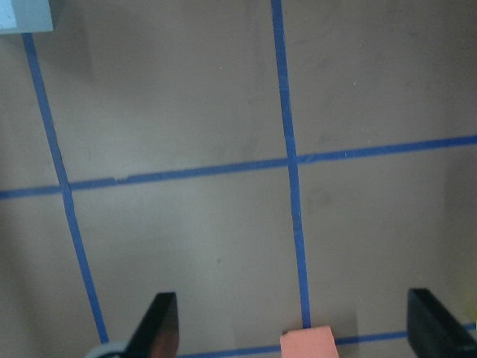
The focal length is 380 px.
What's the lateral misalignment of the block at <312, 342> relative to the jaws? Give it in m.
Right: 0.045 m.

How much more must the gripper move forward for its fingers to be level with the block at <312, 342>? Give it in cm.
25.8 cm.

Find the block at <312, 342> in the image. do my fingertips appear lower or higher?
Higher.

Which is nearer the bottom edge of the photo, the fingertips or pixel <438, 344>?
Pixel <438, 344>.

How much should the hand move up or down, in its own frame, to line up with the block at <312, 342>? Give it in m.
Down: 0.178 m.

